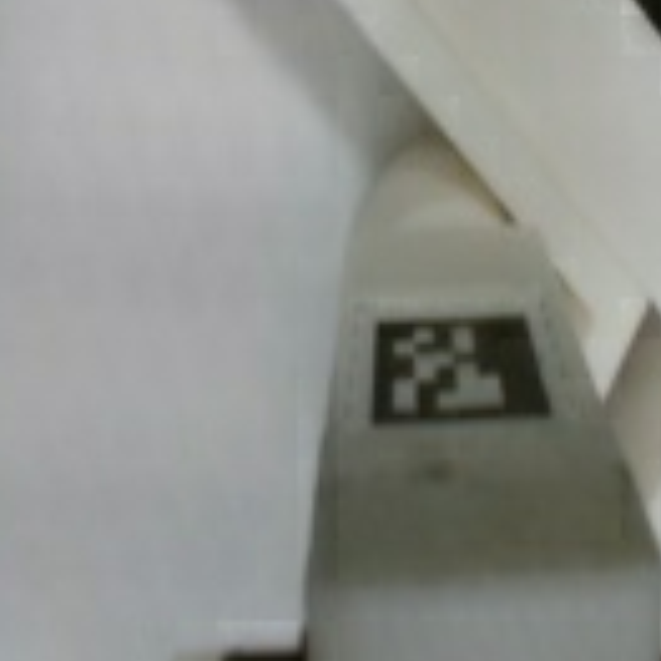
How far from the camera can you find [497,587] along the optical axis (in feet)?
0.213

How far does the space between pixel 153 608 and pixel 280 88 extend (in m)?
0.071

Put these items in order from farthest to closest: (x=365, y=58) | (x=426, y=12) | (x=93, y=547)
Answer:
1. (x=93, y=547)
2. (x=365, y=58)
3. (x=426, y=12)

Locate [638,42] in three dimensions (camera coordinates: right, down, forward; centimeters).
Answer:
(5.0, -2.6, 12.5)

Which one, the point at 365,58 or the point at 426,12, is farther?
the point at 365,58

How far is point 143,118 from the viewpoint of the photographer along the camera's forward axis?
0.530ft

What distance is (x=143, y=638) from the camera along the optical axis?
0.183 meters

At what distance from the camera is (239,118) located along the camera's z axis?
6.31 inches

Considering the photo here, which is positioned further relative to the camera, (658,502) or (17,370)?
(17,370)

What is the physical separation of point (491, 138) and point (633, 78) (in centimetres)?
2.4

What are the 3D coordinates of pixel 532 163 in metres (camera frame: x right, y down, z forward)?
(0.034, -0.016, 0.132)

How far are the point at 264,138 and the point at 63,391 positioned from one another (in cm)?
5.2

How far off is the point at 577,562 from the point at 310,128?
0.103 m

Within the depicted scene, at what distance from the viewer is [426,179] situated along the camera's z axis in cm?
14.6

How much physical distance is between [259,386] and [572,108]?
0.074 meters

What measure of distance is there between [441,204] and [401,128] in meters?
0.022

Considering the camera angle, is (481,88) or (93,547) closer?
(481,88)

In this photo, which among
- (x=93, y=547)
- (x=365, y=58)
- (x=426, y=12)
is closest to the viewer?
(x=426, y=12)

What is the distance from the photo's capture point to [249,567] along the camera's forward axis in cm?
17.8

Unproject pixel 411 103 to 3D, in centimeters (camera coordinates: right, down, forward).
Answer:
(1.6, -2.6, 15.7)

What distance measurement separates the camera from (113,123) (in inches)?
6.38

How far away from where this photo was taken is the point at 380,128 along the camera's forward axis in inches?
6.24

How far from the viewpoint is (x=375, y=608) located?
0.065 metres
